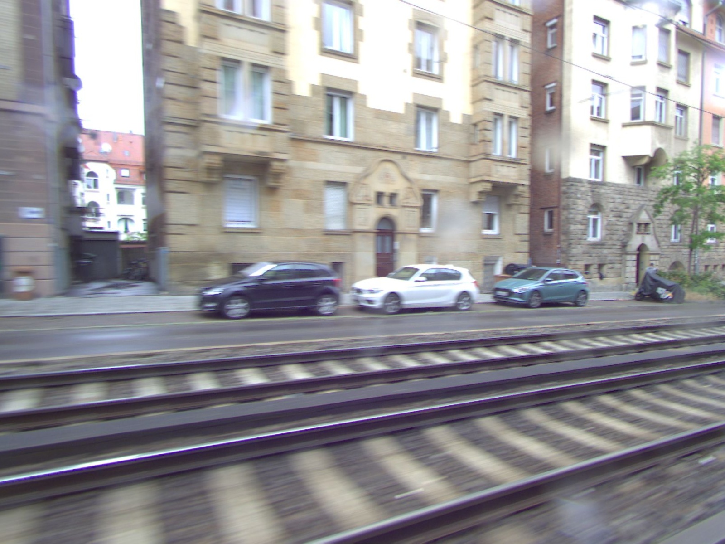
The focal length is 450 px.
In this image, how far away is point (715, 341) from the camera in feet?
28.6

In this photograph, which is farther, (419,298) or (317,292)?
(419,298)

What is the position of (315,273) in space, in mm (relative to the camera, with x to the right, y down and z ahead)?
(-1304, 45, 12272)

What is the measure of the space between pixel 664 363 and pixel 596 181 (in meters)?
21.2

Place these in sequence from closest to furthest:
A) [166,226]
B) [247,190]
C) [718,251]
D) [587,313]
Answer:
[587,313], [166,226], [247,190], [718,251]

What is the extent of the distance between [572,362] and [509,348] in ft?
3.13

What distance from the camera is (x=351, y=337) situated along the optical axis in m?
7.53

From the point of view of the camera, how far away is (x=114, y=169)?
56.1 m

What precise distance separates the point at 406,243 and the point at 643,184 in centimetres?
1808

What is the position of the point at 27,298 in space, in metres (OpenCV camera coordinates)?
(-8.17, 0.62, 10.92)

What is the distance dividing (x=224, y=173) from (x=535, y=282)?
1181 centimetres

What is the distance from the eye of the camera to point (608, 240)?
25.7m

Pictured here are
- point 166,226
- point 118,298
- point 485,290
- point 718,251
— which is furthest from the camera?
point 718,251

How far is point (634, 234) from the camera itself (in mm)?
26628

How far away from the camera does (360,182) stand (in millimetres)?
17740

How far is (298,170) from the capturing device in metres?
16.6

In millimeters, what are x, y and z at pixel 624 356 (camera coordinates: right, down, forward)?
(4171, 1291, 7084)

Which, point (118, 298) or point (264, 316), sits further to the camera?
point (118, 298)

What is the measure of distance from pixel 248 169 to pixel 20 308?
8319 mm

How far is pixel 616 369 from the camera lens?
612 centimetres

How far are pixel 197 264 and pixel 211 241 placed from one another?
900mm

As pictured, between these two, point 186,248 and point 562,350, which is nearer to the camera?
point 562,350

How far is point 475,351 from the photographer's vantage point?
306 inches
